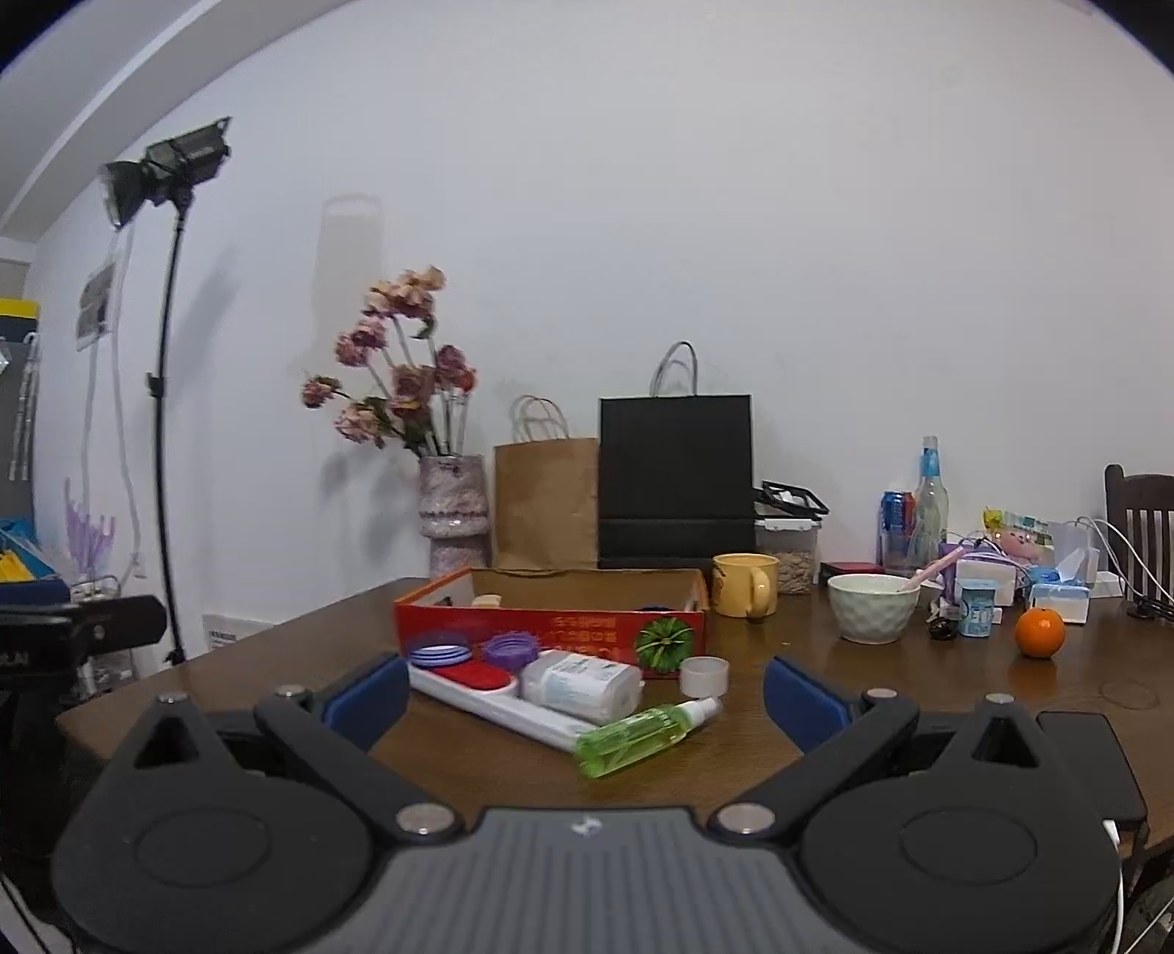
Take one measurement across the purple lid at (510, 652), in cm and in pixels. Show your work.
Actual size ≈ 5.4 cm
Endpoints: (482, 652), (538, 652)
Size in pixels = 538 − 482 = 56 px
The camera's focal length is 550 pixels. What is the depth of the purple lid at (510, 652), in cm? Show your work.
Distance = focal length × actual size ÷ size in pixels = 550 × 5.4 ÷ 56 = 53.0 cm
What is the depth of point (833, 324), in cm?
88.4
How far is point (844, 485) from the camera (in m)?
0.92
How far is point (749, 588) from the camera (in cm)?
73.0
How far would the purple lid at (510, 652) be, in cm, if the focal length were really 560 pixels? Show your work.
Distance = focal length × actual size ÷ size in pixels = 560 × 5.4 ÷ 56 = 54.0 cm
